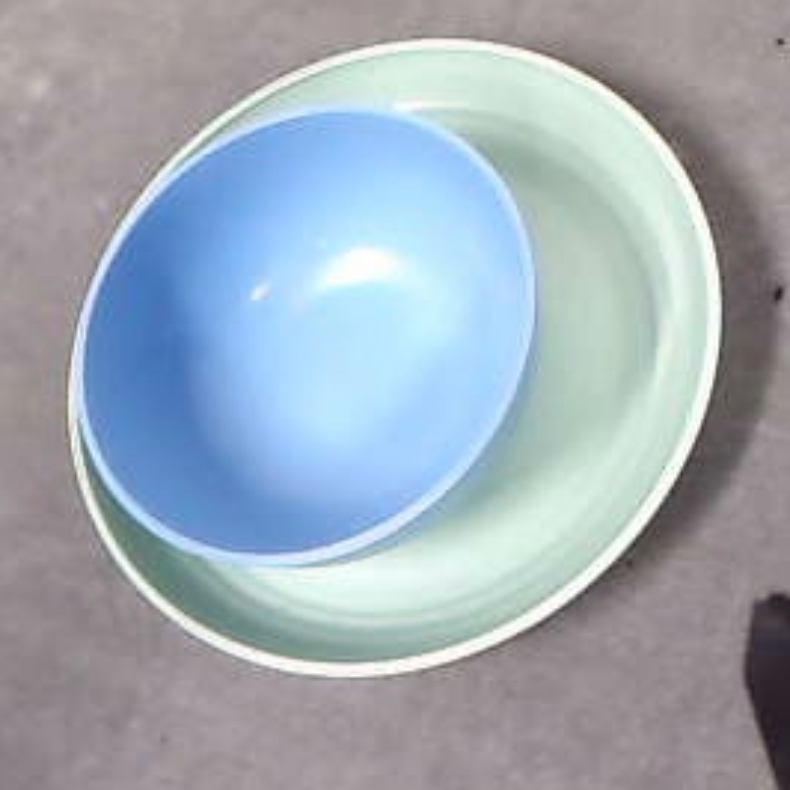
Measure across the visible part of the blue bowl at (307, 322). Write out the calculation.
Actual span ≈ 13.2 cm
Opposite edges: (304, 114), (304, 562)
Apparent span = 562 − 114 = 448 px
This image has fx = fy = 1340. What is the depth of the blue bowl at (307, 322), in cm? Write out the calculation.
Distance from the camera = focal length × actual span / apparent span = 1340 × 13.2 / 448 = 39.5 cm
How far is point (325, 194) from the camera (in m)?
0.42
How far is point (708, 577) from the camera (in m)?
0.35
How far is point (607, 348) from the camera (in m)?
0.39
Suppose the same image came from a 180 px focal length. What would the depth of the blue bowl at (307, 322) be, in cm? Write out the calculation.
Distance from the camera = focal length × actual span / apparent span = 180 × 13.2 / 448 = 5.3 cm
